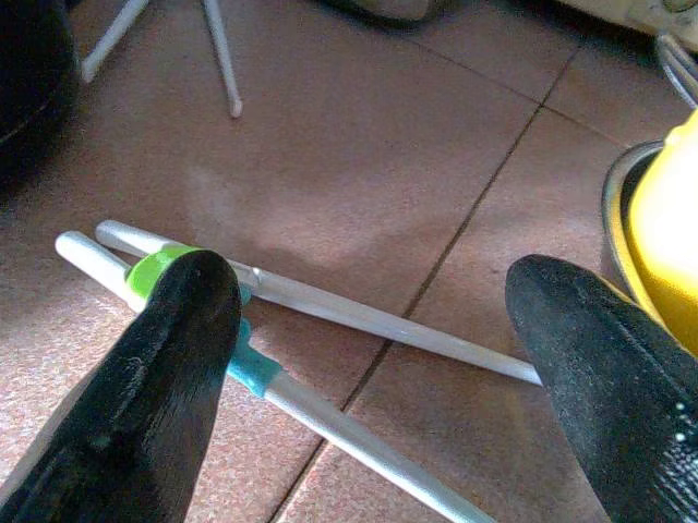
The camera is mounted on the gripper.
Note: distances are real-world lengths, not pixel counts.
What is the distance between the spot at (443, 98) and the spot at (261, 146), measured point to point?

About 9.8 cm apart.

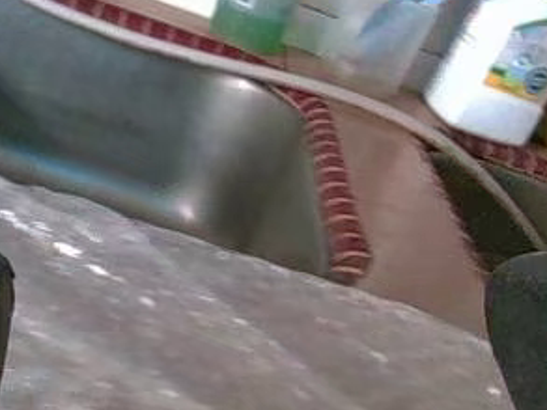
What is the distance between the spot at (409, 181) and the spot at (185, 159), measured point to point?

About 19.1 cm apart.

